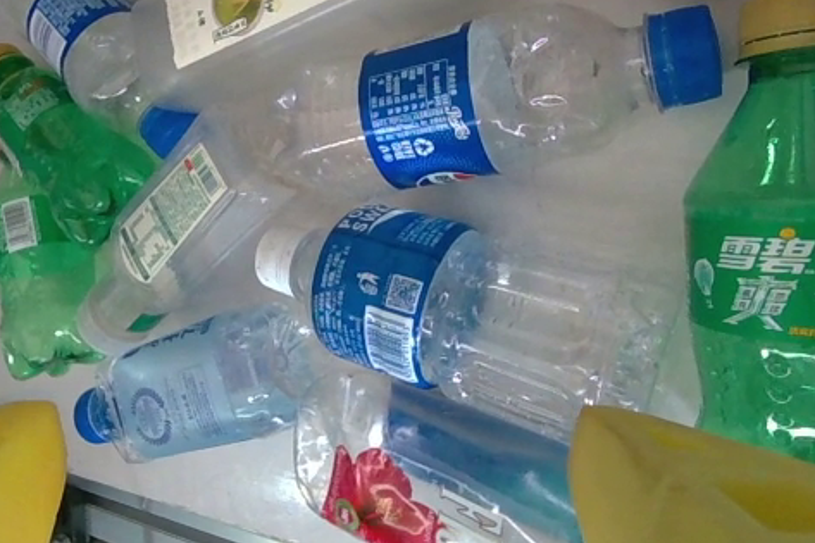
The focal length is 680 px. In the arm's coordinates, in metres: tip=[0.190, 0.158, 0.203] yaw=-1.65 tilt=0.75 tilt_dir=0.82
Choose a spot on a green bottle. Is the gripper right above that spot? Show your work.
Green bottle: at (777, 281)
Spot straight below the gripper: (583, 295)
Error right in the image ≈ 0.049 m
Error up in the image ≈ 0.010 m
Image right, in the arm's axes = (cos(yaw), sin(yaw)) = (cos(-1.65), sin(-1.65)) = (-0.079, -0.997)
Image up, in the arm's axes = (-sin(yaw), cos(yaw)) = (0.997, -0.079)
Move = error right * image right + error up * image up = 0.049 * (-0.079, -0.997) + 0.010 * (0.997, -0.079) = (0.006, -0.050) m
New position = tip + move = (0.190, 0.158) + (0.006, -0.050) = (0.196, 0.108) m
Distance to move = sqrt(0.006^2 + (-0.050)^2) = 0.050 m
Lined up (within 0.02 m)? 0.050 >= 0.02, so no
